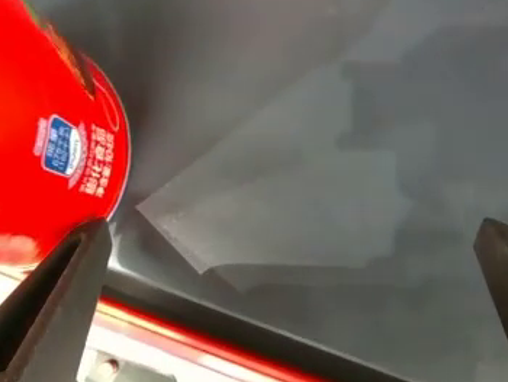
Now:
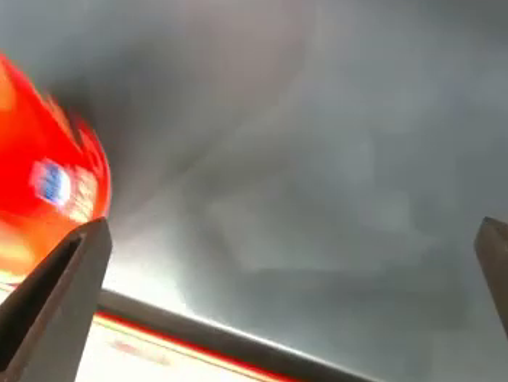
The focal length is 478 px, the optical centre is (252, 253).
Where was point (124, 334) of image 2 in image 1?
[127, 322]
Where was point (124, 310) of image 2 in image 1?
[129, 292]
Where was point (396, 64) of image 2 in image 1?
out of view
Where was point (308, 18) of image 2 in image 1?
out of view
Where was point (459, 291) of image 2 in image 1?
out of view
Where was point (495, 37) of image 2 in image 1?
out of view
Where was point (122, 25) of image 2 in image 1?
out of view
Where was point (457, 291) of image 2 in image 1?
out of view
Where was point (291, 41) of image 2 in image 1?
out of view
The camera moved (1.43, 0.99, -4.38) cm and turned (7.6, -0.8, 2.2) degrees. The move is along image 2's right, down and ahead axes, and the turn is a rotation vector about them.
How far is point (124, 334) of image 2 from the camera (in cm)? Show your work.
Same point in image 1: (127, 322)
Lens distortion: small
Corrected for the turn = (127, 322) rotated by (-7.6, 0.8, -2.2) degrees = (135, 393)
Parallax in y = 393 − 334 = 59 px
Pixels from centre = 393 − 253 = 140 px
Depth = (focal length × move down − pixels from centre × move ahead) ÷ parallax = (478 × 0.99 − 140 × (-4.38)) ÷ 59 = (473.22 − (-613.2)) ÷ 59 = 1086.42 ÷ 59 = 18.4 cm
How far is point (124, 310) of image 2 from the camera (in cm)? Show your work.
Same point in image 1: (129, 292)
Lens distortion: small
Corrected for the turn = (129, 292) rotated by (-7.6, 0.8, -2.2) degrees = (136, 361)
Parallax in y = 361 − 310 = 51 px
Pixels from centre = 361 − 253 = 108 px
Depth = (focal length × move down − pixels from centre × move ahead) ÷ parallax = (478 × 0.99 − 108 × (-4.38)) ÷ 51 = (473.22 − (-473.04)) ÷ 51 = 946.26 ÷ 51 = 18.6 cm
